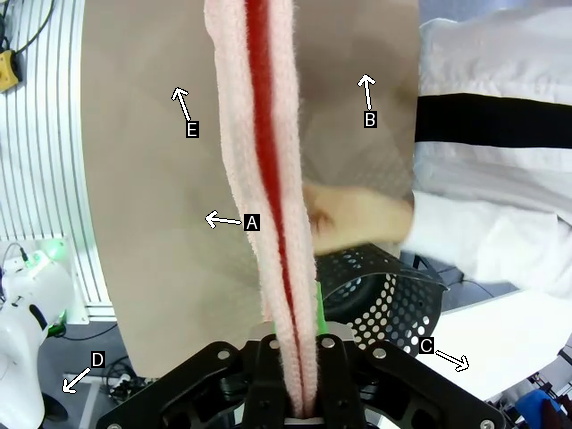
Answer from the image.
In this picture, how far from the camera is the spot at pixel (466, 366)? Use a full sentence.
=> The spot at pixel (466, 366) is at a depth of 35.7 inches.
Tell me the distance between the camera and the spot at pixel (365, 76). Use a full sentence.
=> From the lens, the spot at pixel (365, 76) is about 20.4 inches away.
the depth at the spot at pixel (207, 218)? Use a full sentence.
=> The image puts the spot at pixel (207, 218) at a depth of 21.6 inches.
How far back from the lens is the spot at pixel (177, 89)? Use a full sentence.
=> The spot at pixel (177, 89) lies at roughly 18.3 inches from the camera.
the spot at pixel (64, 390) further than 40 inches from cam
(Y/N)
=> Y
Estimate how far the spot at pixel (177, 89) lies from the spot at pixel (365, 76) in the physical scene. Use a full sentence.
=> The estimated distance from the spot at pixel (177, 89) to the spot at pixel (365, 76) is 12.5 inches.
